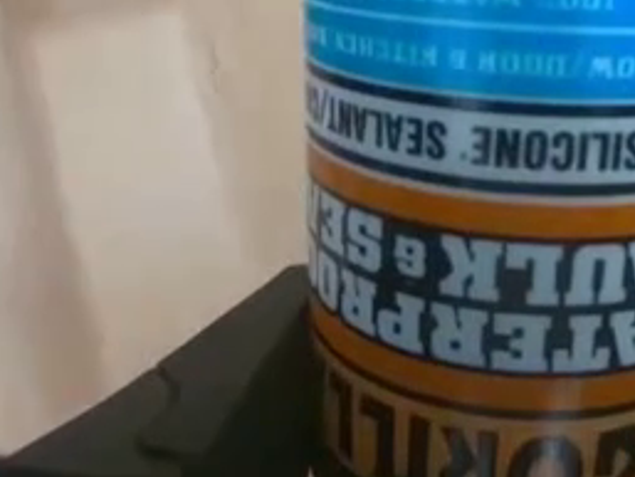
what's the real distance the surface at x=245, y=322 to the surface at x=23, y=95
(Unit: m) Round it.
0.16 meters

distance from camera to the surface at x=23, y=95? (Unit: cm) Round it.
22 centimeters

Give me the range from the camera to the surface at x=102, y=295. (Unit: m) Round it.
0.22 meters

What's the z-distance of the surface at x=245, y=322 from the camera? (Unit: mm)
88 millimeters

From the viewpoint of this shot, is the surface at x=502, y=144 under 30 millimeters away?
No

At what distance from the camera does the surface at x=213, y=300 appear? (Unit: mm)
227 millimeters

